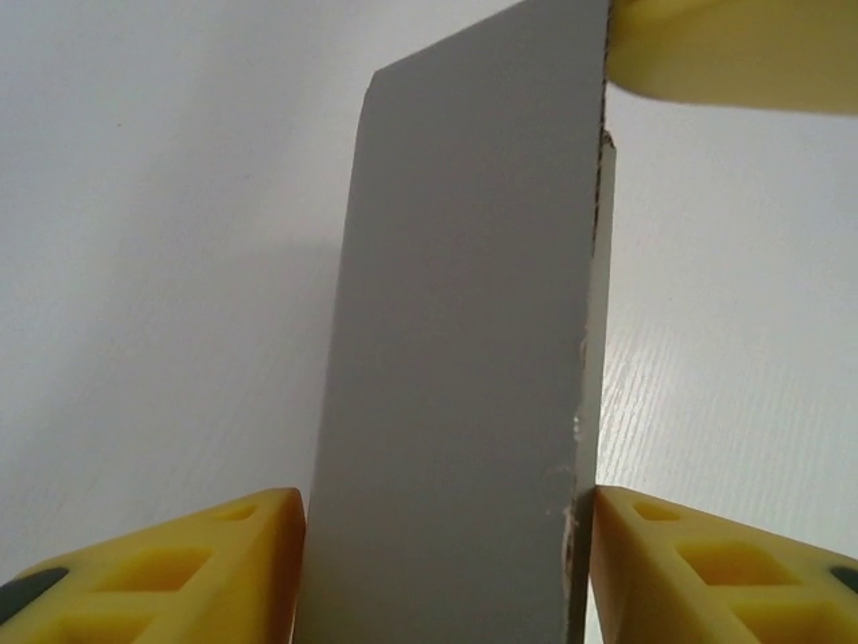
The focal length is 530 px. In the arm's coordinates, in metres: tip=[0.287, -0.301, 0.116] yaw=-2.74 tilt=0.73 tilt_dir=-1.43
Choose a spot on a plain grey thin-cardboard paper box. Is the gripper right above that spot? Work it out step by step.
Plain grey thin-cardboard paper box: at (456, 349)
Going straight down, the gripper lands at: (435, 517)
Gap right in the image ≈ -0.001 m
Gap up in the image ≈ 0.026 m
Image right, in the arm's axes = (cos(yaw), sin(yaw)) = (cos(-2.74), sin(-2.74)) = (-0.920, -0.391)
Image up, in the arm's axes = (-sin(yaw), cos(yaw)) = (0.391, -0.920)
Move = gap right × image right + gap up × image up = -0.001 × (-0.920, -0.391) + 0.026 × (0.391, -0.920) = (0.011, -0.024) m
Target = tip + move = (0.287, -0.301) + (0.011, -0.024) = (0.298, -0.325) m
Distance to move = √(0.011² + (-0.024)²) = 0.026 m
Lined up (within 0.02 m)? 0.026 ≥ 0.02, so no
